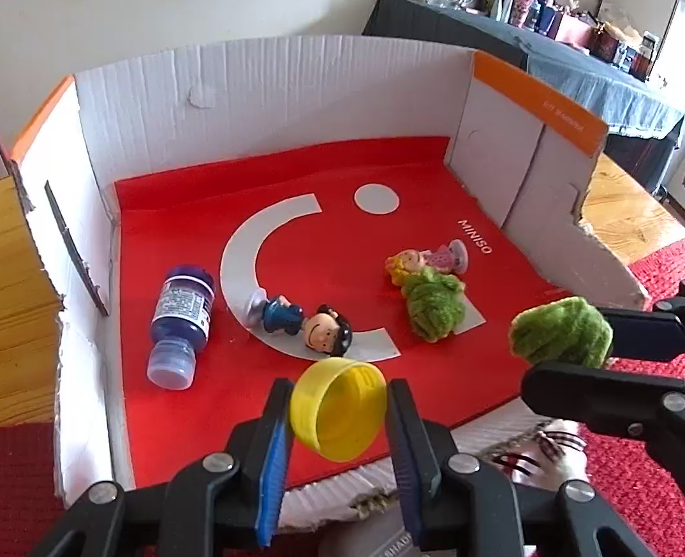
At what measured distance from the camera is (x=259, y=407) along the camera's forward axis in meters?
0.16

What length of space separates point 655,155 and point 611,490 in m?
1.77

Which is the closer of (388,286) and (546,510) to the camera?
(546,510)

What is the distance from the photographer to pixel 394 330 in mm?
201

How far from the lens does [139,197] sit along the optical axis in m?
0.23

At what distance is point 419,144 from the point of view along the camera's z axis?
0.29 m

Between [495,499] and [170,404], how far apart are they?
145 millimetres

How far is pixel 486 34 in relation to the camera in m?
0.77

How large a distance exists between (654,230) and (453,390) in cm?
35.0

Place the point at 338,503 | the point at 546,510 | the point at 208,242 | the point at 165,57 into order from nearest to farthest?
the point at 546,510 < the point at 338,503 < the point at 165,57 < the point at 208,242

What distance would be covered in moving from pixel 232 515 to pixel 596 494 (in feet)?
0.24

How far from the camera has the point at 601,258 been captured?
0.19m

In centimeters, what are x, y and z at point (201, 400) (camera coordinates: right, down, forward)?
(-6.3, 5.4, 16.1)

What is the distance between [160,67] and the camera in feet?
0.60

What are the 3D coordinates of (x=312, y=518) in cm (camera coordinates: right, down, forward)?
(-0.9, 7.3, 10.2)

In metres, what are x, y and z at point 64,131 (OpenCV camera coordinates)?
(-0.139, -0.075, 0.149)

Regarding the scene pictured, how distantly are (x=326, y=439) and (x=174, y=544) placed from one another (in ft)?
0.22

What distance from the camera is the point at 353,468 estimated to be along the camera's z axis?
0.15 meters

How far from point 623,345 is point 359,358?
0.391ft

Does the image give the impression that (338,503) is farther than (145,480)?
No

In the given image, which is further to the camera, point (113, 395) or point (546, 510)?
point (113, 395)

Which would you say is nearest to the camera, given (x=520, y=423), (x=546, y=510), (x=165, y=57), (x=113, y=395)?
(x=546, y=510)

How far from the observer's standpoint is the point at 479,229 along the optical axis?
0.870 feet
